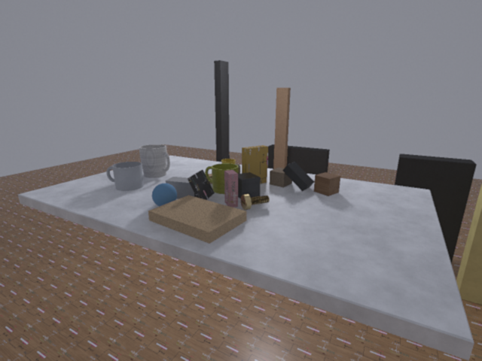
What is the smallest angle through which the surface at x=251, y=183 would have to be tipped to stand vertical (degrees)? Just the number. 0
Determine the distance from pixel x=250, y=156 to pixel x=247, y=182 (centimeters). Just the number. 12.3
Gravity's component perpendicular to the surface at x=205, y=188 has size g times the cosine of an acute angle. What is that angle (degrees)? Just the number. 63
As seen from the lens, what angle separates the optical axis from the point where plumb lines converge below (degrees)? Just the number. 73
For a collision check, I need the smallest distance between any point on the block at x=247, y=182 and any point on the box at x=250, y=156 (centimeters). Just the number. 3.7
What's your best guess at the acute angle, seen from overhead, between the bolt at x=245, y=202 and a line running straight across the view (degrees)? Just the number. 22
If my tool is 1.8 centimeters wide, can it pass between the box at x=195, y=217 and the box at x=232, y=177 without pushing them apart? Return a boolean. true
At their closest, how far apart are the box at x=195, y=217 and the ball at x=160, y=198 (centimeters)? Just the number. 0.6
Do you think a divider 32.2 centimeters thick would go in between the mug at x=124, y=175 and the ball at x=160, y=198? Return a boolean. false
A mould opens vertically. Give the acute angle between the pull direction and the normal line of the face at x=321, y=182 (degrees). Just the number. 90
